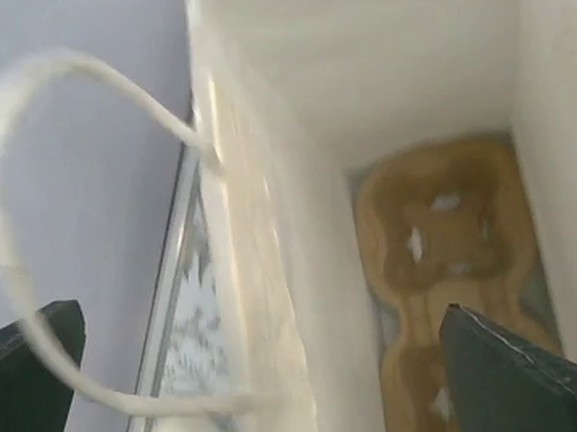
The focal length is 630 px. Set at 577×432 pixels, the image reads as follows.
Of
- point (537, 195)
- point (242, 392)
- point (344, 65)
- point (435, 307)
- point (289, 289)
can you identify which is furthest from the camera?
point (435, 307)

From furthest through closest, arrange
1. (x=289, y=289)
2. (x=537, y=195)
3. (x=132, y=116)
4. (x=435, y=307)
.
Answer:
(x=132, y=116) > (x=435, y=307) > (x=537, y=195) > (x=289, y=289)

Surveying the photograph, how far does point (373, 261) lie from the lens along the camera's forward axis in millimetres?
408

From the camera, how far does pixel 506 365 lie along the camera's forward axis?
111 millimetres

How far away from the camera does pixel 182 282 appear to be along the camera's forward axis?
49.5 cm

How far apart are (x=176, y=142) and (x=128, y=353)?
0.614 feet

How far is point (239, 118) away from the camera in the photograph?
23.7cm

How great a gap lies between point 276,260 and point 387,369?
0.170 m

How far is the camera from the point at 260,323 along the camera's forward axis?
22.3 centimetres

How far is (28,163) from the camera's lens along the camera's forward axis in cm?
39.4

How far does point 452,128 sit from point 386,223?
0.074 m

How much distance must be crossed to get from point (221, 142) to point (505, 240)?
23.5 cm

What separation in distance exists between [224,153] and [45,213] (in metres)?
0.243

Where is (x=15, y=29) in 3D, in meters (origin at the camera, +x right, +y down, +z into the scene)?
(-0.161, -0.110, 0.371)

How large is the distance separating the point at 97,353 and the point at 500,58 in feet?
1.163

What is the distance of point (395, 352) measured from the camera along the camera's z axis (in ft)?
1.269

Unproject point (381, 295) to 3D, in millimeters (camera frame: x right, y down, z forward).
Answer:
(59, 51, 404)

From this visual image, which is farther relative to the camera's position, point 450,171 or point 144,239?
point 144,239

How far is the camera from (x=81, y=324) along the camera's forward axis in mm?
153

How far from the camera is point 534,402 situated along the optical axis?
0.100 m

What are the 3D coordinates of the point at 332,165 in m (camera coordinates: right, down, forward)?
(0.027, -0.031, 0.394)

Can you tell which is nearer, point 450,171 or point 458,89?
point 458,89

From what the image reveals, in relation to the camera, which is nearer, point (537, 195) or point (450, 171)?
point (537, 195)
